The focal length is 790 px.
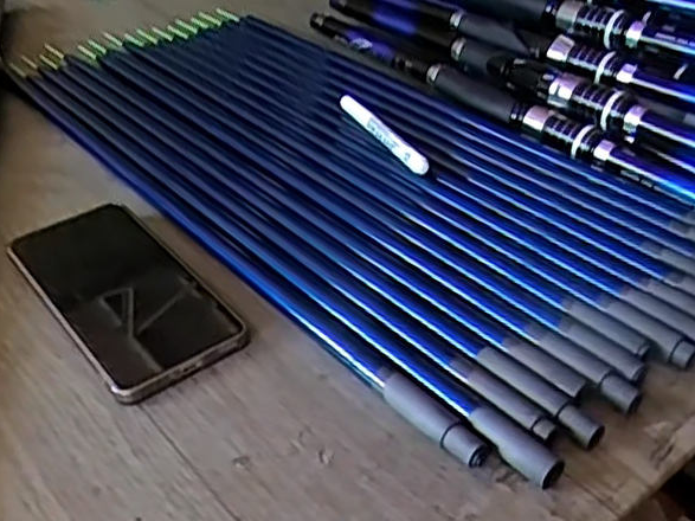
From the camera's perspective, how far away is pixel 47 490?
0.351m

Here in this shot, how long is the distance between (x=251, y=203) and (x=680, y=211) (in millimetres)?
275

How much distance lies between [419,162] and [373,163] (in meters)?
0.036

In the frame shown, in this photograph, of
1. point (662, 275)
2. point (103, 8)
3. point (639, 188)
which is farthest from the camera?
point (103, 8)

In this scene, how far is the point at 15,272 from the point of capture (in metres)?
0.471

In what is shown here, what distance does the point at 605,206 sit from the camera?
20.22 inches

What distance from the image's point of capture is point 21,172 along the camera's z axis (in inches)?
22.64

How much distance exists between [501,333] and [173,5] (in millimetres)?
623

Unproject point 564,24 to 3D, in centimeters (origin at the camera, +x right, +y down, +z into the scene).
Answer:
(17.6, -19.2, 63.2)

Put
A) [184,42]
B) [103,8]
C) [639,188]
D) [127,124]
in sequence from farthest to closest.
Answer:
1. [103,8]
2. [184,42]
3. [127,124]
4. [639,188]

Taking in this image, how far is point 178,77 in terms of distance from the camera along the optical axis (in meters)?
0.693

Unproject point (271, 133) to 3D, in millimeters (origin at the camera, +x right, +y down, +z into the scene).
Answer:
(-57, -96, 597)

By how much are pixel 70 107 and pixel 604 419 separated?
1.597ft

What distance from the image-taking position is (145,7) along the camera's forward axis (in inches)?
33.74

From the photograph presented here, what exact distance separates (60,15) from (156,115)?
0.303 m

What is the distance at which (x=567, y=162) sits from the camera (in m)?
0.551

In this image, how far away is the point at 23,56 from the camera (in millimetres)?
745

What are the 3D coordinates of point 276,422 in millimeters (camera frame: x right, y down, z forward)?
(-34, 77, 377)

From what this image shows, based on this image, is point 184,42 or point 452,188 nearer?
point 452,188

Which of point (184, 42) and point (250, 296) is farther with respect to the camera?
point (184, 42)

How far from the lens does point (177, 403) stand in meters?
0.391

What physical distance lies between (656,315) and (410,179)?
0.619 feet

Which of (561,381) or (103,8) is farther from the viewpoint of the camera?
(103,8)
